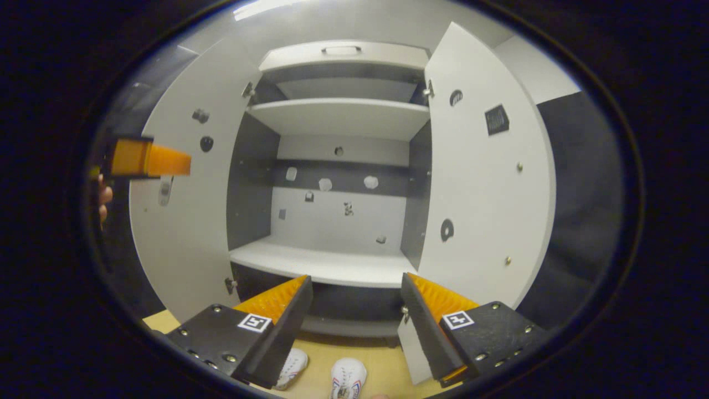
From where the picture was taken, pixel 239,168 is about 387 mm away.
Seen from the camera, of pixel 210,168 and pixel 300,271 the further one is pixel 300,271.
When pixel 224,276 and pixel 248,293 are compared by camera distance, the farther is pixel 248,293.
The estimated depth of pixel 442,113 from the camera is 260 mm.
A string stretched from pixel 300,271 to pixel 224,276 would measure 208 mm.
The actual distance between pixel 243,101 and pixel 442,113 is close to 451 mm.
